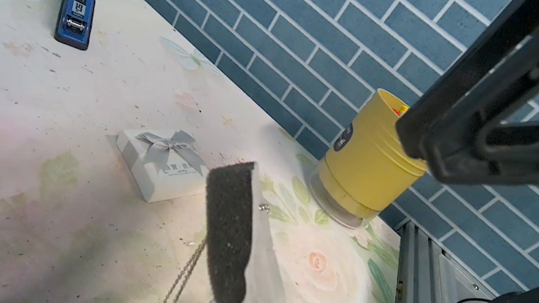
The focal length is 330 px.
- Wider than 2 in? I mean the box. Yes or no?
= yes
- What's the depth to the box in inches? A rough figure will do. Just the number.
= 12
